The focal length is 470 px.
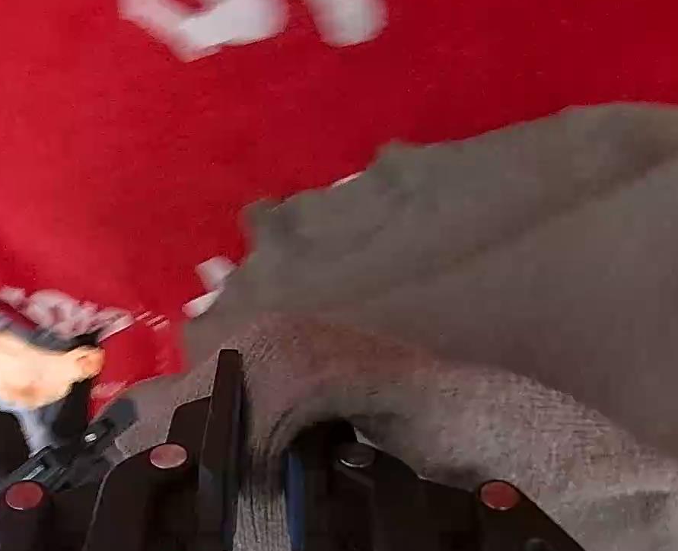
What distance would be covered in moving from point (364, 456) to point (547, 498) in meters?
0.062

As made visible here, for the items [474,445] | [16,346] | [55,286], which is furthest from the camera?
[16,346]

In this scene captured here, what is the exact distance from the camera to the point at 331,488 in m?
0.082

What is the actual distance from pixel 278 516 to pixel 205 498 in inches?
1.30

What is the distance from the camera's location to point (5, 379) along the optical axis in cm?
90.1

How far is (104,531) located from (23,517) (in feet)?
0.052

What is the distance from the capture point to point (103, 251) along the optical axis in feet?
1.592

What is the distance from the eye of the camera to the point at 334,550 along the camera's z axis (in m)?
0.074

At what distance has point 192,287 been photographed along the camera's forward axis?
529 mm

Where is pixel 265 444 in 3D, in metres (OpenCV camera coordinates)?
(-0.015, 0.036, 0.095)

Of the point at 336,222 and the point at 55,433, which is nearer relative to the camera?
the point at 336,222

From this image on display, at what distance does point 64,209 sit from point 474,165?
0.381 meters

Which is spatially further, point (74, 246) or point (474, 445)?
point (74, 246)

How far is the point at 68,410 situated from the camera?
96.3cm

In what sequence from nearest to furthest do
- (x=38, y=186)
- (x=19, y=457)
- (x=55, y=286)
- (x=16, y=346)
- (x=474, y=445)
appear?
1. (x=474, y=445)
2. (x=19, y=457)
3. (x=38, y=186)
4. (x=55, y=286)
5. (x=16, y=346)

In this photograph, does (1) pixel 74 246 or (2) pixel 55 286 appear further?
(2) pixel 55 286

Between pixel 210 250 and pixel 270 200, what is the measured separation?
11.9 cm

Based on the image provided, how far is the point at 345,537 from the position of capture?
0.245ft

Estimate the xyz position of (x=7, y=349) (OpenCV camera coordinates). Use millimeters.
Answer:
(-771, 192, 899)

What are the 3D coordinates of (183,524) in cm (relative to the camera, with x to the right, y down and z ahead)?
(-2.4, 4.3, 6.9)

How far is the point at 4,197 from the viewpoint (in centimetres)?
39.6

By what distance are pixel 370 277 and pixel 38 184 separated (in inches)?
12.42

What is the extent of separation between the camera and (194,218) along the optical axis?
0.382 metres
